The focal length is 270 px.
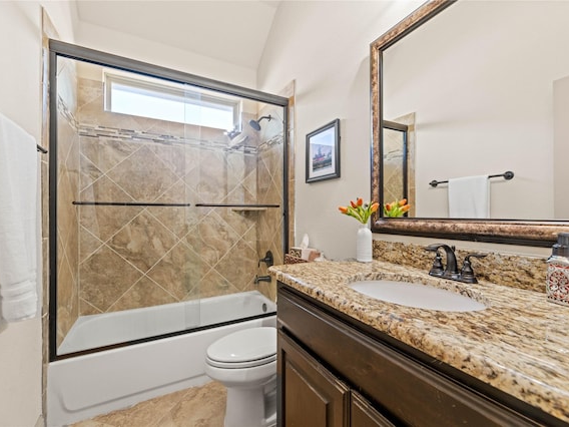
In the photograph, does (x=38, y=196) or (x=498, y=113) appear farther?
(x=38, y=196)

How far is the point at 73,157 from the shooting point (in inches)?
74.6

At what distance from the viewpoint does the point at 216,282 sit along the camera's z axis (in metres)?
2.37

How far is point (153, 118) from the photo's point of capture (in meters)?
2.29

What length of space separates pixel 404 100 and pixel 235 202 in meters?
1.66

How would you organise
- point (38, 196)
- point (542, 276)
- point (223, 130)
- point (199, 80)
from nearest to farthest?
1. point (542, 276)
2. point (38, 196)
3. point (199, 80)
4. point (223, 130)

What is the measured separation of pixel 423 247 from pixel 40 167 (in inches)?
73.9

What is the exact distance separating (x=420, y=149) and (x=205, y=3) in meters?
2.24

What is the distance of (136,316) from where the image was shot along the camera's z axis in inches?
82.7

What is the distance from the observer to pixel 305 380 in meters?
0.83

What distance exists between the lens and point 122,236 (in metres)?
2.17

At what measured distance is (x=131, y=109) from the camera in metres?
2.25

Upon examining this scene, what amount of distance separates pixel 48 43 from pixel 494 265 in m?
2.36

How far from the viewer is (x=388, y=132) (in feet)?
4.22

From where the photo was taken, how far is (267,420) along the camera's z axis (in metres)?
1.39

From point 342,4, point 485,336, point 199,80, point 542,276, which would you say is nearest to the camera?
point 485,336

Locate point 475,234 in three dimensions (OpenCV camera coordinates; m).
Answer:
(0.67, 0.07, 0.91)

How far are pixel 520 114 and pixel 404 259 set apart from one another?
649 mm

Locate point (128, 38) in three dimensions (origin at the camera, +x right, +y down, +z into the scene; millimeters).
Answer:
(-1301, -1466, 2283)

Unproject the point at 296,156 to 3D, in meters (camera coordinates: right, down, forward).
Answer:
(0.09, -0.44, 2.09)

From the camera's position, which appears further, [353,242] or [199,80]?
[199,80]

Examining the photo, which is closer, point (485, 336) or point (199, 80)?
point (485, 336)

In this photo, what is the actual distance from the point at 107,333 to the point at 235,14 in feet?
9.00
